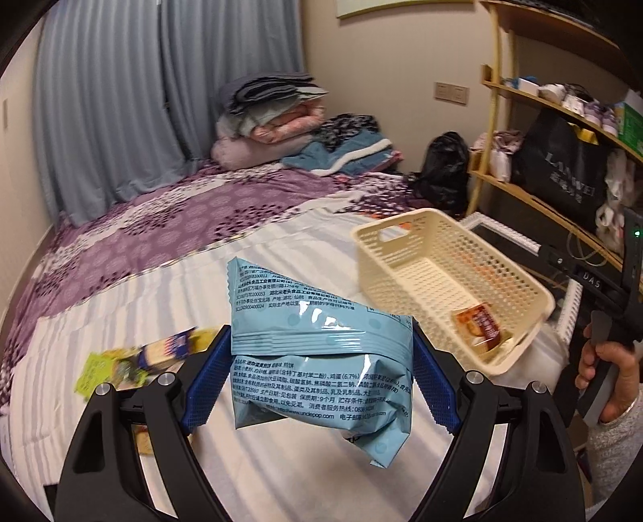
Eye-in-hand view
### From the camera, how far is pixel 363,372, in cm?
8.0 cm

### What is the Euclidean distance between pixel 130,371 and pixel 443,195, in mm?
1039 mm

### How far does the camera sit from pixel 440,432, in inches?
8.5 in

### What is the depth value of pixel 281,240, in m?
0.591 m

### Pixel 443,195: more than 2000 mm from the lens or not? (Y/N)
N

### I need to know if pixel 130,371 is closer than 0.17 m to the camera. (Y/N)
N

